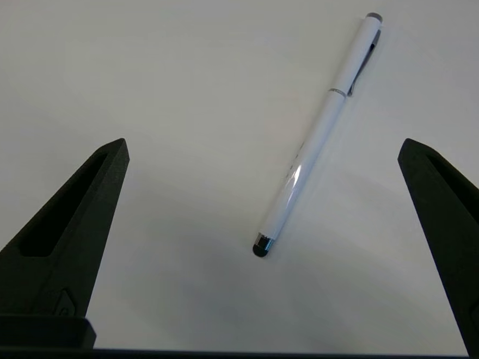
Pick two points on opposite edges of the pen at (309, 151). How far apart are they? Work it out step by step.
Actual size ≈ 15.5 cm
Opposite edges: (258, 255), (378, 15)
Size in the image = √((378 − 258)² + (255 − 15)²) = 268 px
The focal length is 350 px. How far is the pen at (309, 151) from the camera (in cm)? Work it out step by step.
Distance = focal length × actual size ÷ size in the image = 350 × 15.5 ÷ 268 = 20.2 cm
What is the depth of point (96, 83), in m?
0.228
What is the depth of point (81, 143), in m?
0.219
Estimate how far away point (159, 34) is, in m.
0.229
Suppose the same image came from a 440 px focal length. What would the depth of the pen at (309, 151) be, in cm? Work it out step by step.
Distance = focal length × actual size ÷ size in the image = 440 × 15.5 ÷ 268 = 25.4 cm
